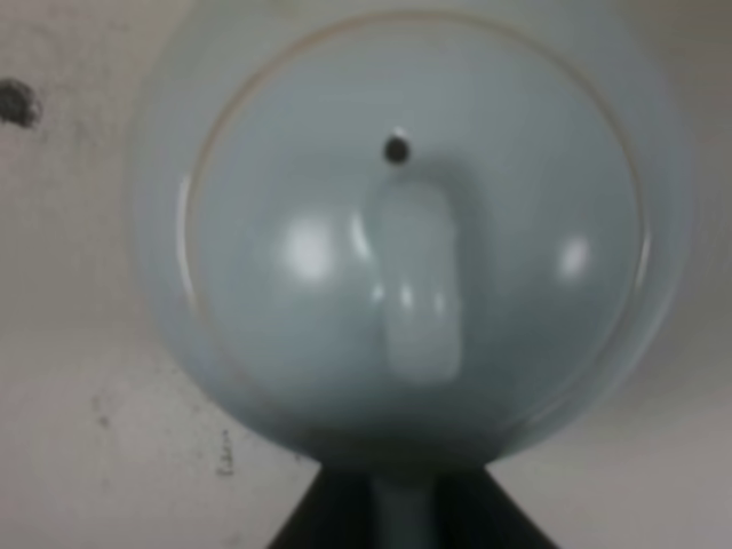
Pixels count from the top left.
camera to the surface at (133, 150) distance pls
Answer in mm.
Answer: about 142 mm
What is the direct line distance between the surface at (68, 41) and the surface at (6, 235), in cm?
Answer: about 4.3 cm
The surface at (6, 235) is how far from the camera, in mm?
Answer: about 152 mm
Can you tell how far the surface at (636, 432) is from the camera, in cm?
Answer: about 15.4 cm
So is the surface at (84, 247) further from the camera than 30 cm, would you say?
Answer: nope
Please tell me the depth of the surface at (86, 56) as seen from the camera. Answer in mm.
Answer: about 145 mm
